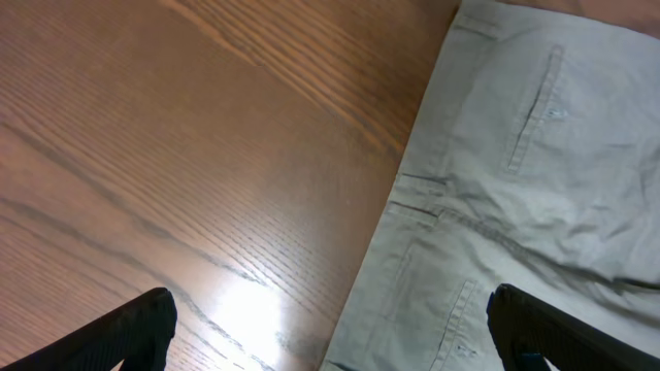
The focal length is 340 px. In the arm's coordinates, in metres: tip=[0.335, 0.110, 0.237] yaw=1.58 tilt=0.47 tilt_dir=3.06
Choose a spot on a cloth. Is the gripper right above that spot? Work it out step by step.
Cloth: at (521, 209)
Going straight down, the gripper lands at: (319, 220)
Error right in the picture ~ 0.211 m
Error up in the picture ~ 0.013 m
Picture right, in the arm's axes = (cos(yaw), sin(yaw)) = (cos(1.58), sin(1.58)) = (-0.009, 1.000)
Picture up, in the arm's axes = (-sin(yaw), cos(yaw)) = (-1.000, -0.009)
Move = error right * picture right + error up * picture up = 0.211 * (-0.009, 1.000) + 0.013 * (-1.000, -0.009) = (-0.015, 0.211) m
New position = tip + move = (0.335, 0.110) + (-0.015, 0.211) = (0.320, 0.321) m
Distance to move = sqrt((-0.015)**2 + 0.211**2) = 0.212 m
Lined up (within 0.02 m)? 0.212 >= 0.02, so no
